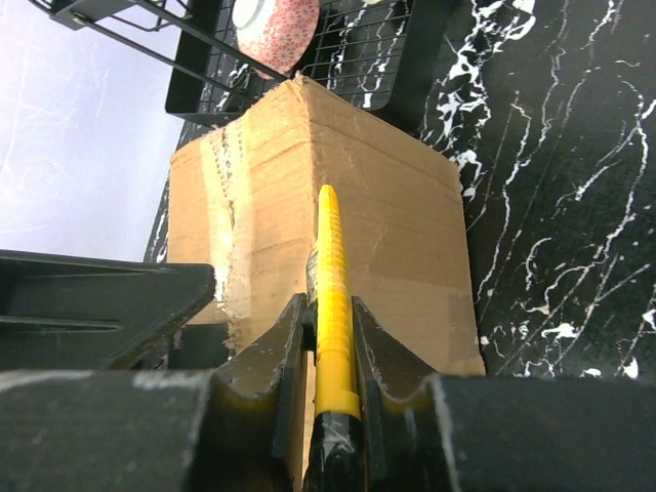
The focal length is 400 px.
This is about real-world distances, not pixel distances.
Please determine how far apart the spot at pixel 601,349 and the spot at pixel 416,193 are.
approximately 15 cm
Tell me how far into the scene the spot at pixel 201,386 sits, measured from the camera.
approximately 4 cm
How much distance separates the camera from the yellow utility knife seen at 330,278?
approximately 12 cm
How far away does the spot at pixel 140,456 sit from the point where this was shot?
approximately 3 cm
